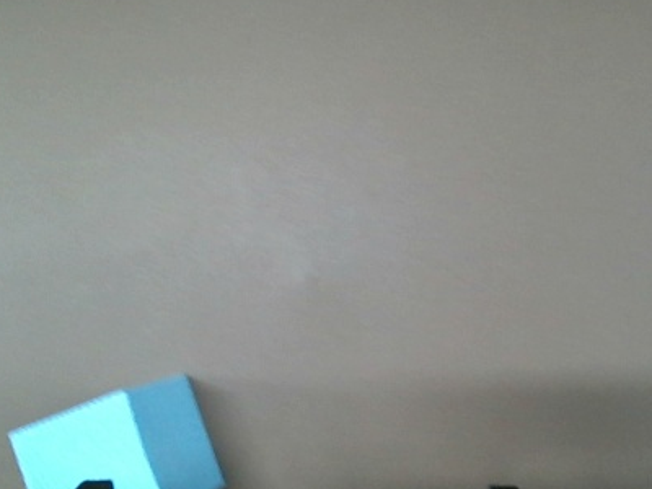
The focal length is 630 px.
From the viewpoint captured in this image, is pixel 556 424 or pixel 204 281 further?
pixel 204 281

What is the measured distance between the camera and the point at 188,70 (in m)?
0.342

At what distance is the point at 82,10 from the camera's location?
35.8cm

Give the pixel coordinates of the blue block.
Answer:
(119,455)

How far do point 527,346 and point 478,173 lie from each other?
0.087 m

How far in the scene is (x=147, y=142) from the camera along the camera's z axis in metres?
0.344

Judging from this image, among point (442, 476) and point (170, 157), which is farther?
point (170, 157)

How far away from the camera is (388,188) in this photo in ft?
1.036

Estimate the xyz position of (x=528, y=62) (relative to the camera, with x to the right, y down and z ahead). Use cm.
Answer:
(9.9, -8.9, 30.7)

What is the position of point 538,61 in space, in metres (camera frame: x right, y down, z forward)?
(0.104, -0.089, 0.306)

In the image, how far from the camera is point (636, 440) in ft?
0.928

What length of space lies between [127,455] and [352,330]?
0.387 feet

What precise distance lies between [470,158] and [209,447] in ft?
0.642

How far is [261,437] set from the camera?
318 millimetres

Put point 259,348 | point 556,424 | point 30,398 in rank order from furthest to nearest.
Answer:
point 30,398 > point 259,348 > point 556,424

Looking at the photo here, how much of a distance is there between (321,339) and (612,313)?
0.140 metres

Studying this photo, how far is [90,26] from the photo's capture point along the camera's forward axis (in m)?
0.356

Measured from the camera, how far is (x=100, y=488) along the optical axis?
0.469ft
